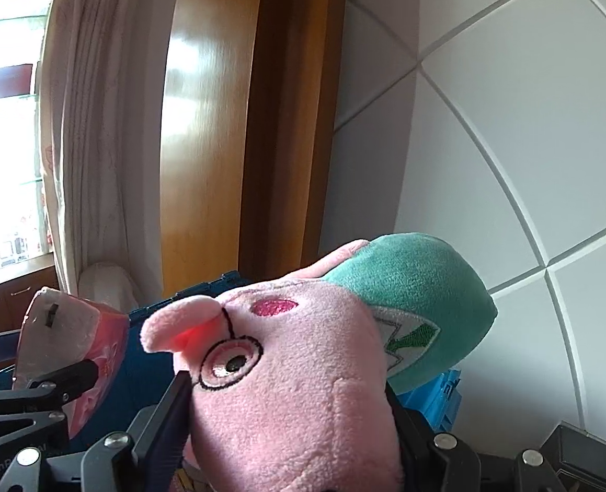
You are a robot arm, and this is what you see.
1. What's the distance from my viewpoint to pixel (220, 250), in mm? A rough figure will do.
660 mm
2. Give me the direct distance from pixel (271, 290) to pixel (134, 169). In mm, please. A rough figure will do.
1288 mm
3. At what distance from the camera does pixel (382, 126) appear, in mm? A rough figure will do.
567 mm
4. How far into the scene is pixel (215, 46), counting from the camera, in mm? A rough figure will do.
560 mm
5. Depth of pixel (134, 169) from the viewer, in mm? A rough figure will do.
1166 mm
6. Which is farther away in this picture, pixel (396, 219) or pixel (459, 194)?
Pixel (396, 219)
